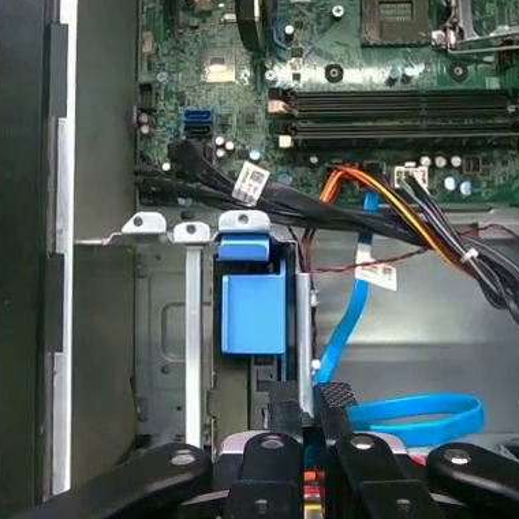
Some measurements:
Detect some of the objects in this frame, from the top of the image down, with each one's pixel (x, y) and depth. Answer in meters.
black cable bundle: [201, 180], 0.274 m
perforated metal bracket: [254, 221], 0.183 m
perforated metal bracket: [142, 223], 0.184 m
perforated metal bracket: [193, 232], 0.184 m
blue plastic drive bracket: [253, 306], 0.182 m
blue flat cable: [335, 348], 0.268 m
blue plastic drive bracket: [465, 413], 0.188 m

